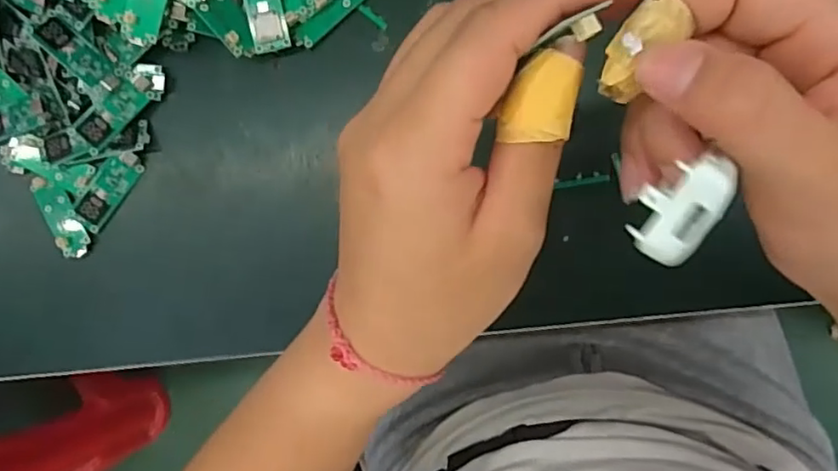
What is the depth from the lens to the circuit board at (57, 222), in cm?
34.2
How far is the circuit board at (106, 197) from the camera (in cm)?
33.5
